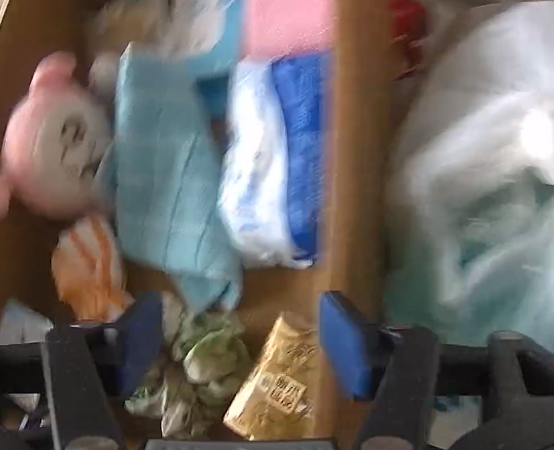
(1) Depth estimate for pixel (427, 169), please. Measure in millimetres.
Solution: 205
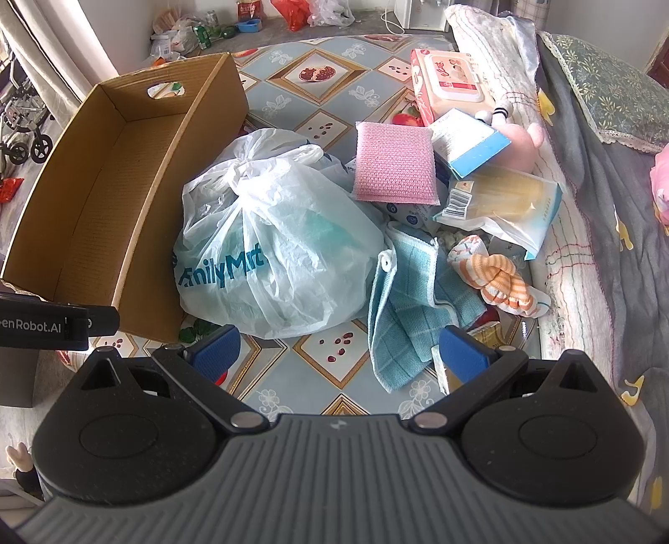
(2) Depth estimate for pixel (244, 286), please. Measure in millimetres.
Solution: 265
